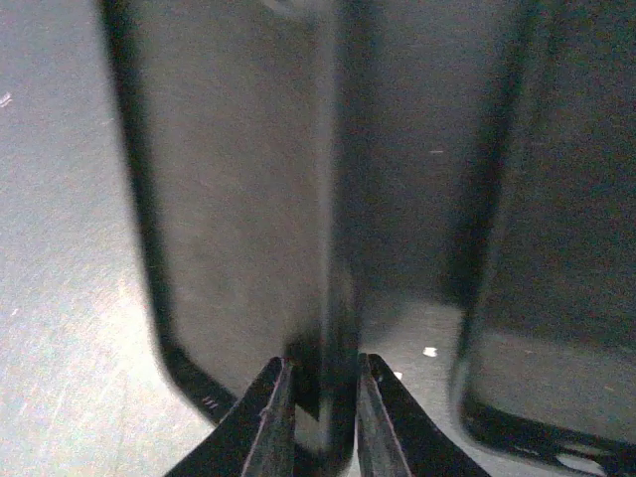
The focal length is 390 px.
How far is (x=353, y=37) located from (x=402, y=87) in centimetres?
1.9

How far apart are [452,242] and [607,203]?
0.039 meters

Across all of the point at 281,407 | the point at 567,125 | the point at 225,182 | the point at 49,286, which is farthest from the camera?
the point at 49,286

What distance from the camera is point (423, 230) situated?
111 millimetres

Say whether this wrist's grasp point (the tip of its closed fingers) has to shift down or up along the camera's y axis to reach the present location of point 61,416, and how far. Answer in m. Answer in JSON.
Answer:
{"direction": "down", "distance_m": 0.043}

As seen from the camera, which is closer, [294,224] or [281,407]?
[281,407]

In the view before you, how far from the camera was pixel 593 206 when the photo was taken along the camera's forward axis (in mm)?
98

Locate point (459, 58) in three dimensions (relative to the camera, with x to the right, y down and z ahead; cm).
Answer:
(3.7, -4.7, 9.9)

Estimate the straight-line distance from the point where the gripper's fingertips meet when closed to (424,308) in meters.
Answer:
0.039

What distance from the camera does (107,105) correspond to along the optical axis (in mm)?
126

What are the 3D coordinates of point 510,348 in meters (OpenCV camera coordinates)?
(0.057, 0.031, 0.111)

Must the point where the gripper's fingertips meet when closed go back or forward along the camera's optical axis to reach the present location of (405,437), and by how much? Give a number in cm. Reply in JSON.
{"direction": "back", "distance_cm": 3.9}

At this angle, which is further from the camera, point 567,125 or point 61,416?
point 61,416

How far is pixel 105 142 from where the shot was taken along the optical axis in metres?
0.129

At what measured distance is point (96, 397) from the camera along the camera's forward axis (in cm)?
15.8

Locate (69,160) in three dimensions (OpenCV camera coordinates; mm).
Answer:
(-86, -28, 135)

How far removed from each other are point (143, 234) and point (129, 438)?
90 millimetres

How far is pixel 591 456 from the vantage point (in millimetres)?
108

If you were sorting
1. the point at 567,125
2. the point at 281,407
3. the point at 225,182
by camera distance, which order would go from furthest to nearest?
the point at 225,182
the point at 567,125
the point at 281,407

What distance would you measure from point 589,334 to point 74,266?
0.561 feet

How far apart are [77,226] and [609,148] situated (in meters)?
0.167

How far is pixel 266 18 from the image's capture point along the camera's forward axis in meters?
0.105

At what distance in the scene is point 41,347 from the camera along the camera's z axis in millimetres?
159

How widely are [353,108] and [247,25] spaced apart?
1.47 inches

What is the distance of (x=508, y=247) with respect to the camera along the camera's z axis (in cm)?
10.6

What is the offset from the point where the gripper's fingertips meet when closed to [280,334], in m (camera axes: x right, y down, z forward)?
(-0.013, -0.003, 0.029)
